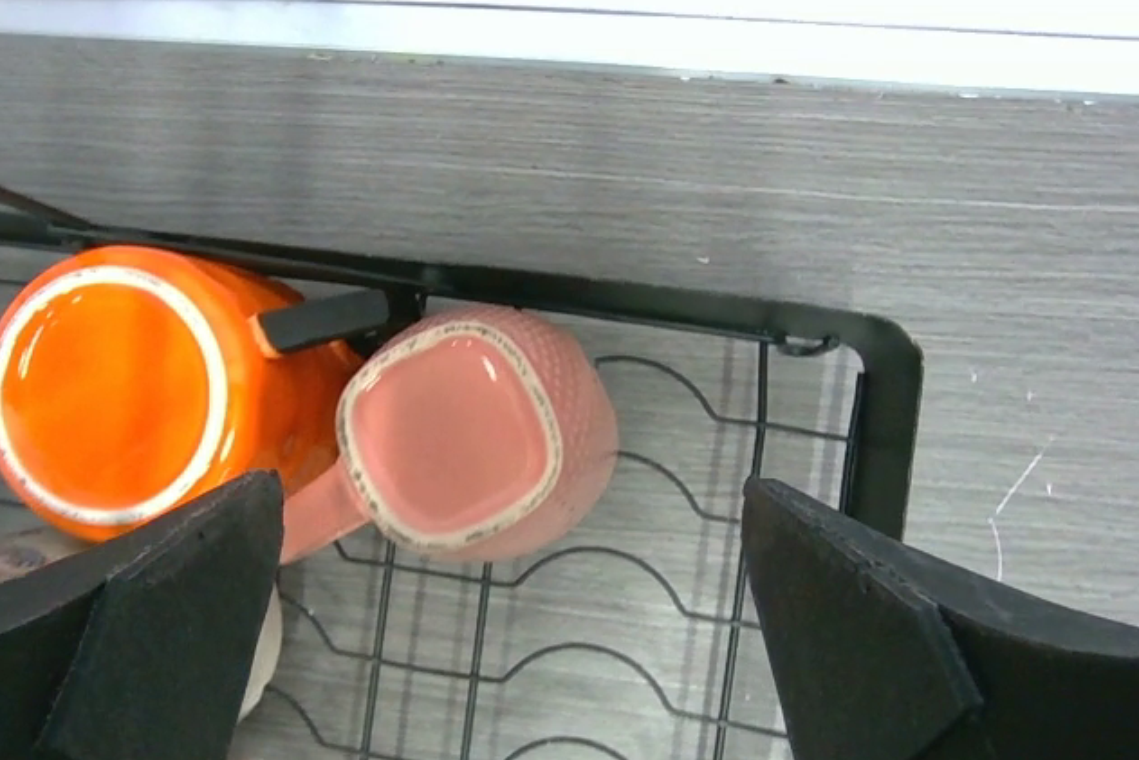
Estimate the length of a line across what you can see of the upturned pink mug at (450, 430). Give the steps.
Physical size: about 5.9 cm
Edges: (450, 309), (452, 560)
Apparent size = sqrt((452 - 450)^2 + (560 - 309)^2) = 251 px
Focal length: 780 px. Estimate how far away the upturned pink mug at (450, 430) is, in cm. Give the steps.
Distance from the camera = focal length * physical size / apparent size = 780 * 5.9 / 251 = 18.3 cm
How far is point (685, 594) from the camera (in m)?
0.293
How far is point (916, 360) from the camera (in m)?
0.226
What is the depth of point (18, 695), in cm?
7.3
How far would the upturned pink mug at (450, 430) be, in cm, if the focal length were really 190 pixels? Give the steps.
Distance from the camera = focal length * physical size / apparent size = 190 * 5.9 / 251 = 4.5 cm
